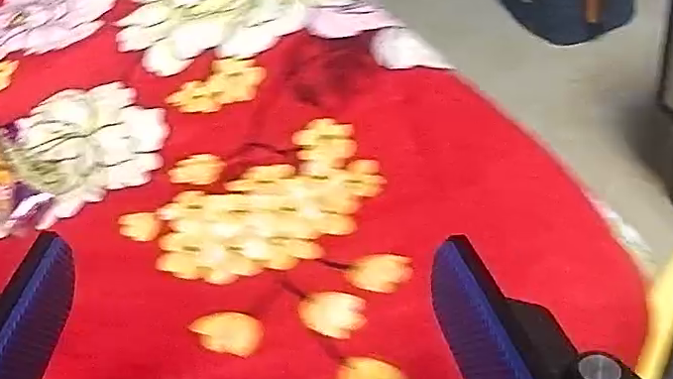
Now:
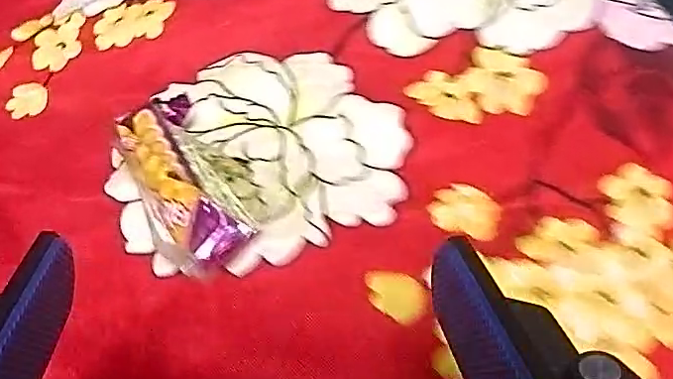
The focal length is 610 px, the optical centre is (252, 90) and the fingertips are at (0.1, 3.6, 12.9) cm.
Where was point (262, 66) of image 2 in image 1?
[72, 98]
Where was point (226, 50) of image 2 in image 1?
[50, 90]
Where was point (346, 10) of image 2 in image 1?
[130, 50]
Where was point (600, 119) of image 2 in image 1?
[299, 92]
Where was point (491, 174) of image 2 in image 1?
[220, 143]
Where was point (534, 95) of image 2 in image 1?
[256, 85]
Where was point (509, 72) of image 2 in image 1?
[239, 72]
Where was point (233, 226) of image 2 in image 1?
[37, 195]
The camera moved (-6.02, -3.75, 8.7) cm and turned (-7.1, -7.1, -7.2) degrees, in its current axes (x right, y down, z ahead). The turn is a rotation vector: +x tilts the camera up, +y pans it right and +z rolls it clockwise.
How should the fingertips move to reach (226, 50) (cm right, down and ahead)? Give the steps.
In image 1: (50, 90)
Lens distortion: too large to triangulate
Depth by eye ≈ 26.8 cm
Right of the camera = (x - centre x) × depth / focal length = (226 - 252) × 26.8 / 610 = -1.1 cm
Down from the camera = (y - centre y) × depth / focal length = (50 - 90) × 26.8 / 610 = -1.8 cm
Offset = (right, down, depth) - fingertips = (-1.1, -1.8, 26.8) - (0.1, 3.6, 12.9) = (-1.2, -5.4, 13.9) cm
If I closed now, would that point be between the fingertips? no
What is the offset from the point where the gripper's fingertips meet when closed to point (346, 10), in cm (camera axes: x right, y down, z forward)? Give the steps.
In image 1: (130, 50)
Lens distortion: small
Without the rotation = (130, 50) rotated by (7.1, 7.1, 7.2) degrees = (216, -36)
Parallax in x = 216 - 346 = -130 px
Pixels from centre = 216 - 252 = -36 px
Depth = (focal length × move right - pixels from centre × move ahead) / parallax = (610 × (-6.02) - (-36) × 8.7) / (-130) = (-3672.2 - (-313.2)) / (-130) = -3359 / (-130) = 25.8 cm
Right of the camera = (x - centre x) × depth / focal length = (346 - 252) × 25.8 / 610 = 4.0 cm
Down from the camera = (y - centre y) × depth / focal length = (10 - 90) × 25.8 / 610 = -3.4 cm
Offset = (right, down, depth) - fingertips = (4.0, -3.4, 25.8) - (0.1, 3.6, 12.9) = (3.9, -7.0, 12.9) cm
If I closed now, would that point be between the fingertips? no
